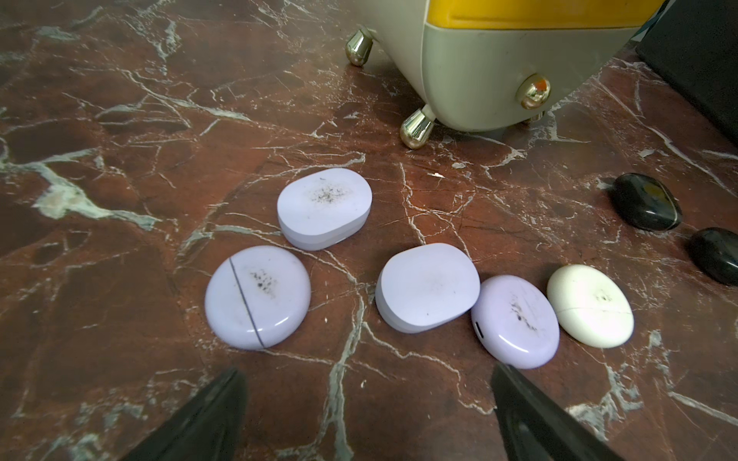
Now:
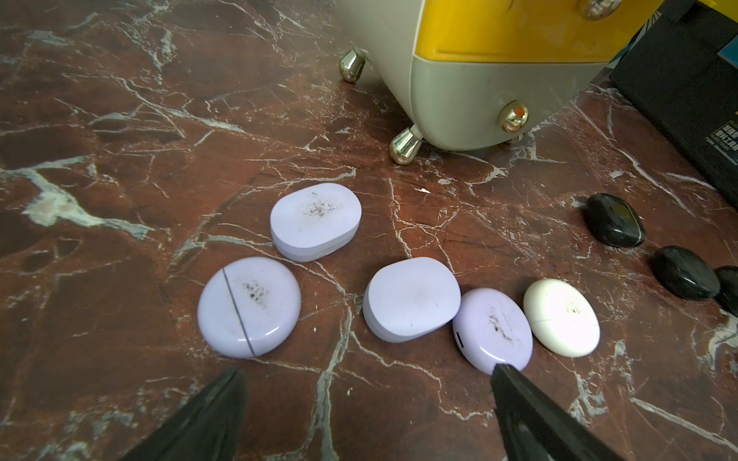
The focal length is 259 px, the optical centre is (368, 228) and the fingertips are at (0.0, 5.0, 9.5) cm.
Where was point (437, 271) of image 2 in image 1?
[454, 257]
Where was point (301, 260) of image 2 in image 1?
[311, 249]
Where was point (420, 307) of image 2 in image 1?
[436, 295]
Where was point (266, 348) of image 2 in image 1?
[276, 339]
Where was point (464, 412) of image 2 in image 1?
[485, 406]
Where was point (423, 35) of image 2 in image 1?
[435, 1]
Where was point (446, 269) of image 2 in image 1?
[463, 255]
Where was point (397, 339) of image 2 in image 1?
[412, 330]
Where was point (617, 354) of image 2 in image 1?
[652, 345]
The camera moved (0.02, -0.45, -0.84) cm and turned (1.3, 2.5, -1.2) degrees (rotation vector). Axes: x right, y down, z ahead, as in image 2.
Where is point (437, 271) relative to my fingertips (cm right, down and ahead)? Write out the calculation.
Match in image 1: (454, 257)
Lens distortion: small
Without the rotation = (454, 257) rotated by (-1.3, -2.5, 1.2) degrees = (441, 264)
Disparity in y = 264 - 271 = -7 px, too small to triangulate
Depth by eye ≈ 16.1 cm
Right of the camera ≈ 4.3 cm
Down from the camera ≈ 2.5 cm
Offset = (right, down, depth) - fingertips = (4.3, 2.5, 16.1) - (0.0, 5.0, 9.5) = (4.3, -2.5, 6.6) cm
If I closed now, would that point be between the fingertips? no
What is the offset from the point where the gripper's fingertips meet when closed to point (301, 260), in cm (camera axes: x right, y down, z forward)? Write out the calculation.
Match in image 1: (311, 249)
Lens distortion: small
Without the rotation = (311, 249) rotated by (-1.3, -2.5, 1.2) degrees = (298, 254)
Disparity in y = 254 - 260 = -6 px, too small to triangulate
Depth by eye ≈ 16.3 cm
Right of the camera = (x - centre x) * depth / focal length = (301 - 368) * 16.3 / 259 = -4.2 cm
Down from the camera = (y - centre y) * depth / focal length = (260 - 228) * 16.3 / 259 = 2.0 cm
Offset = (right, down, depth) - fingertips = (-4.2, 2.0, 16.3) - (0.0, 5.0, 9.5) = (-4.2, -3.0, 6.8) cm
If I closed now, would that point be between the fingertips? no
